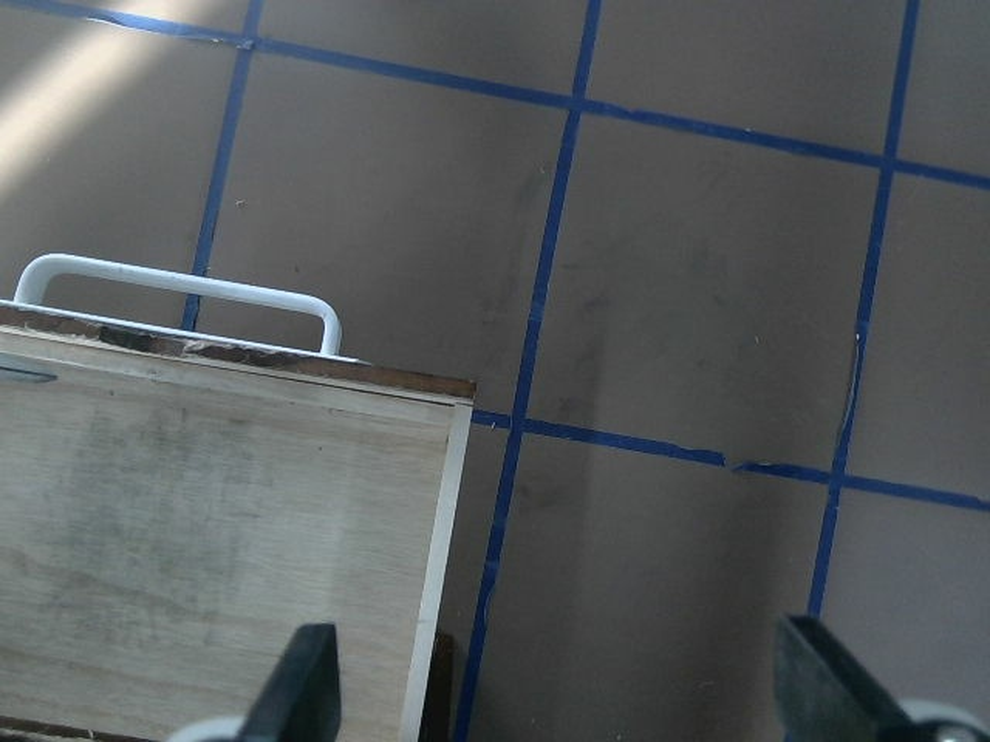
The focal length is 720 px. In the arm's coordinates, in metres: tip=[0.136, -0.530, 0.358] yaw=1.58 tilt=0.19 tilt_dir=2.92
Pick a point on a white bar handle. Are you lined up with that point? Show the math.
White bar handle: pixel (42, 269)
Where the gripper would land: (500, 493)
Offset right in the picture ≈ -0.235 m
Offset up in the picture ≈ 0.132 m
Picture right, in the arm's axes = (cos(yaw), sin(yaw)) = (cos(1.58), sin(1.58)) = (-0.009, 1.000)
Picture up, in the arm's axes = (-sin(yaw), cos(yaw)) = (-1.000, -0.009)
Move = offset right × picture right + offset up × picture up = -0.235 × (-0.009, 1.000) + 0.132 × (-1.000, -0.009) = (-0.130, -0.236) m
New position = tip + move = (0.136, -0.530) + (-0.130, -0.236) = (0.006, -0.766) m
Distance to move = √((-0.130)² + (-0.236)²) = 0.269 m
Lined up (within 0.02 m)? 0.269 ≥ 0.02, so no
